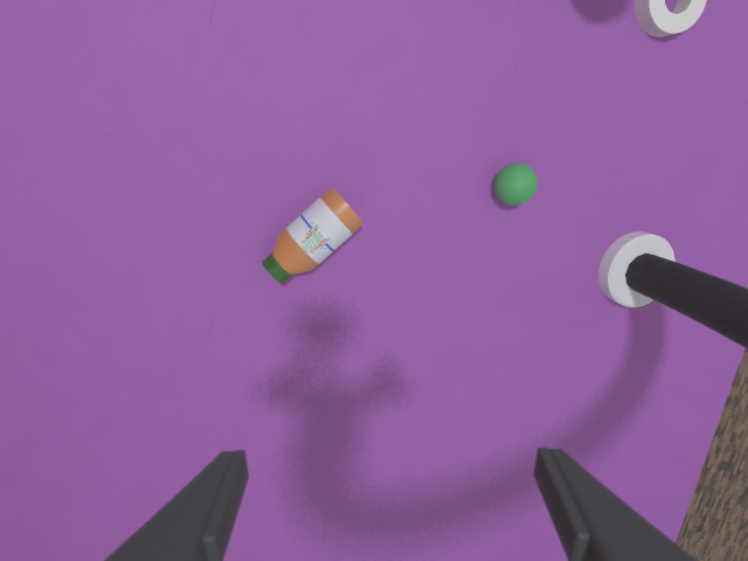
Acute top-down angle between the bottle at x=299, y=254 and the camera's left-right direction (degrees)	40 deg
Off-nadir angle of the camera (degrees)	21 deg
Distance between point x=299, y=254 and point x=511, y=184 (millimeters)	220 millimetres
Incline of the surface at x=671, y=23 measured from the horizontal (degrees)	0 deg
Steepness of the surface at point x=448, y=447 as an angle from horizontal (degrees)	0 deg
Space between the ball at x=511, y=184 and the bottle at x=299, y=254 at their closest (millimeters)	143 millimetres
